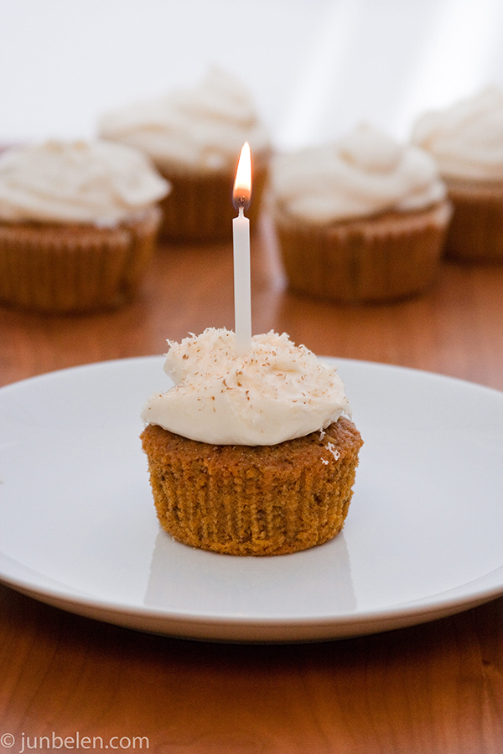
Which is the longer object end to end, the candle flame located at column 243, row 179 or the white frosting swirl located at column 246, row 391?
the white frosting swirl
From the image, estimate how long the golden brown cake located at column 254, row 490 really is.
6 centimeters
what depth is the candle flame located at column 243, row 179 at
42 centimeters
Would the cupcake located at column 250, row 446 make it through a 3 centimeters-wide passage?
no
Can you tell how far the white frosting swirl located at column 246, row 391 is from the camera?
41 centimeters
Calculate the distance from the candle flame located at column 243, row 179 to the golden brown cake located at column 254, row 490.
9 centimeters
